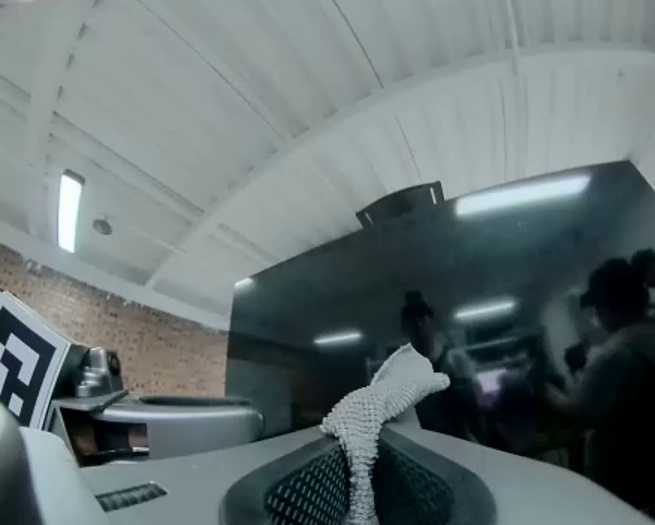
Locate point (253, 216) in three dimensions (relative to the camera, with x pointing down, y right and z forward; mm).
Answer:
(-499, -787, 2423)

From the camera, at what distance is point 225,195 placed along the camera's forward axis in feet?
7.355

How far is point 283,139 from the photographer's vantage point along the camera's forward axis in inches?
72.08

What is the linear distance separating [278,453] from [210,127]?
7.388 feet

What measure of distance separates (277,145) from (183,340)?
3.454m

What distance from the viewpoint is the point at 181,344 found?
11.275 feet

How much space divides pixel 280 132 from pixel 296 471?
6.902 feet

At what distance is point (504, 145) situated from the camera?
1.553m

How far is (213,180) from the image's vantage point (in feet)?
6.945

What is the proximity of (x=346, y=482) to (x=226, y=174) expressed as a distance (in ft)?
7.910

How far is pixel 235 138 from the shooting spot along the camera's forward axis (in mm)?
1809

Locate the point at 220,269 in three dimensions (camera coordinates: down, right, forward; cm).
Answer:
(7.4, -149.4, 309.9)

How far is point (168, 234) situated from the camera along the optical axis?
2612mm

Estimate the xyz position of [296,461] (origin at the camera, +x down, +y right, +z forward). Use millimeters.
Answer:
(68, -14, 61)

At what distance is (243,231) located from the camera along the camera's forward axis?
257.7 cm

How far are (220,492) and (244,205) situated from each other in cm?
249.8

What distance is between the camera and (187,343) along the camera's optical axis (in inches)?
138.94
